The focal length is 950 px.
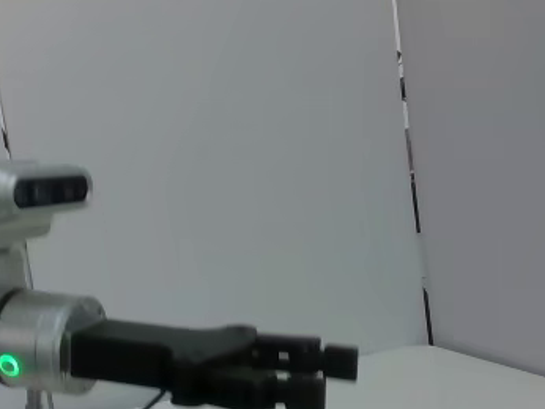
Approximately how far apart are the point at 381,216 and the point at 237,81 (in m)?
0.206

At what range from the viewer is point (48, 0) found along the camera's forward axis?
2.753ft

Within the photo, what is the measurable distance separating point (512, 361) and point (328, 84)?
31.4 centimetres

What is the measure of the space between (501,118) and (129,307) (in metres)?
0.373

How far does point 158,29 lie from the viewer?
87.5 cm

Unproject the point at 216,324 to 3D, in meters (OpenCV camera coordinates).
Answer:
(-0.054, 0.118, 0.924)

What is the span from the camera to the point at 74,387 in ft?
1.707

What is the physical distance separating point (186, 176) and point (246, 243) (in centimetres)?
9.0

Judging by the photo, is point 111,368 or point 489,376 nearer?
point 111,368

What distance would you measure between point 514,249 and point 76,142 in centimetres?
40.0

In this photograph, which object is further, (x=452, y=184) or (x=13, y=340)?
(x=452, y=184)

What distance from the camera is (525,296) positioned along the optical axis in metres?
0.852

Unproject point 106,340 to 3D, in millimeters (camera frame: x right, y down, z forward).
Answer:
(-90, 73, 507)

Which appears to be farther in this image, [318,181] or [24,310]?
[318,181]

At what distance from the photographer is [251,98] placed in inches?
35.91

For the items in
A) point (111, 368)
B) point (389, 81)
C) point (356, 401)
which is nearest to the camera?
point (111, 368)

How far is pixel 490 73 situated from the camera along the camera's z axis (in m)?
0.837

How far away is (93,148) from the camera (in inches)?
33.99

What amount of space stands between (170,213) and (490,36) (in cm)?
32.1

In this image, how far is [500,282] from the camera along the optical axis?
882 mm

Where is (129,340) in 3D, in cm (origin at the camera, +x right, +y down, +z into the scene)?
(-7.7, 7.3, 50.6)

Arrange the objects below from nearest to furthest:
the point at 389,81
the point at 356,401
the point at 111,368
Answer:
1. the point at 111,368
2. the point at 356,401
3. the point at 389,81

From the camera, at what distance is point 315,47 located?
93.0 centimetres
